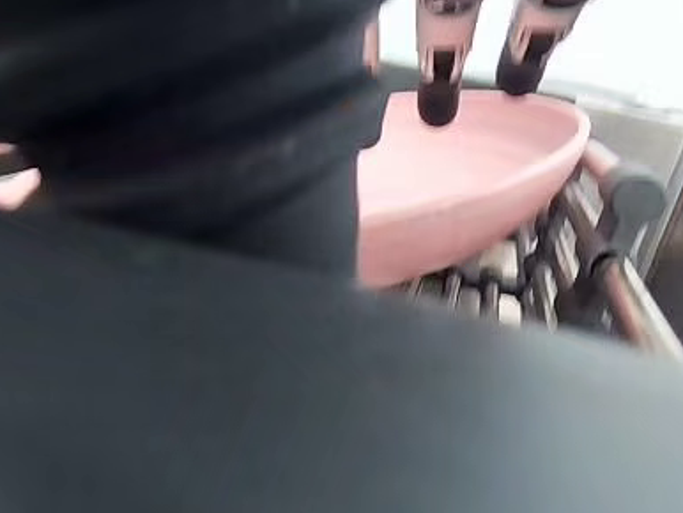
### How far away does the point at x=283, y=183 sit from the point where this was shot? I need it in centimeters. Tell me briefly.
I'd estimate 6.2 cm.

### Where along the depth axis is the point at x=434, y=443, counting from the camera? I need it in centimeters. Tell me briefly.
Roughly 4.7 cm from the viewpoint.

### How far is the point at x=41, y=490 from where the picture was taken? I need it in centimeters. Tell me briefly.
About 4.3 cm.

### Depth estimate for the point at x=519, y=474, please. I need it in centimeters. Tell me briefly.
4.5 cm or so.

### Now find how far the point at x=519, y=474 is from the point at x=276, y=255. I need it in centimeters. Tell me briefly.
roughly 3.6 cm

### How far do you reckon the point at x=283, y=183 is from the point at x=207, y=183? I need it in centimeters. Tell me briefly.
I'd say 0.9 cm.

